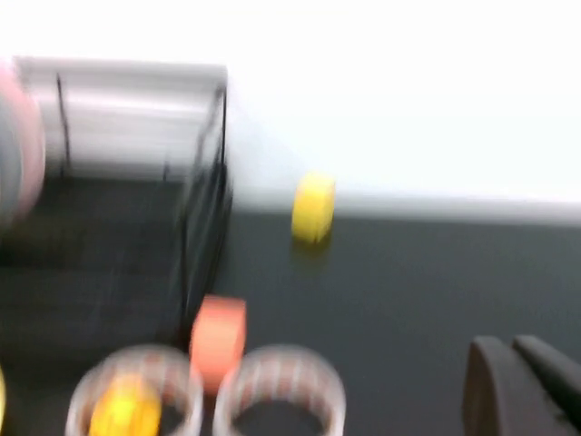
- quick check: point 202,404 or point 224,101 closer to cam?
- point 202,404
- Point 301,378 or point 156,118: which one is farther away from the camera?
- point 156,118
- quick q: point 494,299 farther from cam than point 390,216?
- no
- Please give distance of point 301,378 from point 494,299.
- ~233 mm
- Please verify whether the lens is less than 1600 mm from point 229,102.
- yes
- Give me the direct distance from point 156,118 to point 224,101.
- ~90 mm
